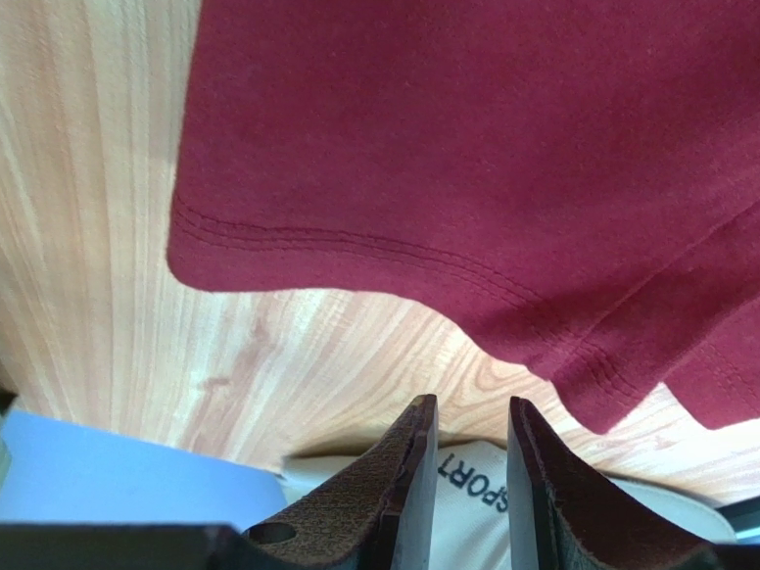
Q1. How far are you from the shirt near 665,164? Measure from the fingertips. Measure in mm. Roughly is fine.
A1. around 69 millimeters

